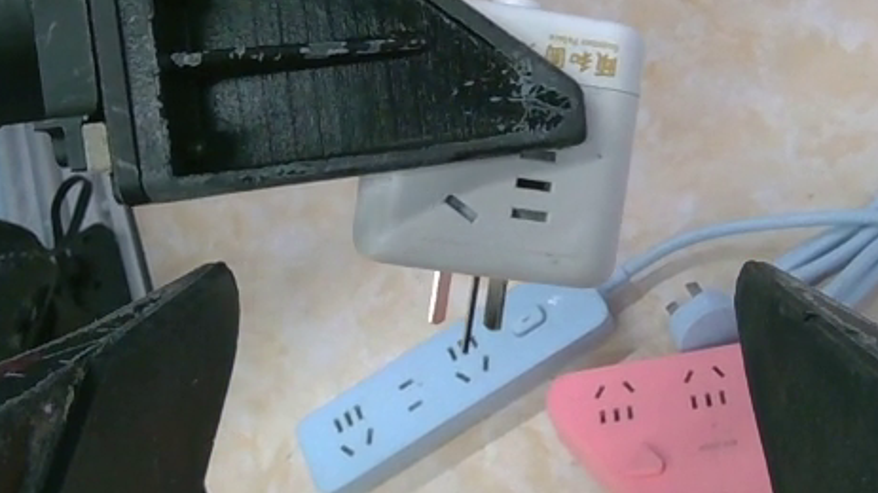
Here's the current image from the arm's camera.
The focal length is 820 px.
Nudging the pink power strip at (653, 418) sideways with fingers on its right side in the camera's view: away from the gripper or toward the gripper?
toward the gripper
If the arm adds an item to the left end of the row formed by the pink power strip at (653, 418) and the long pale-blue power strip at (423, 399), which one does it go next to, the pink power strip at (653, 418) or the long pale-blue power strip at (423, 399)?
the long pale-blue power strip
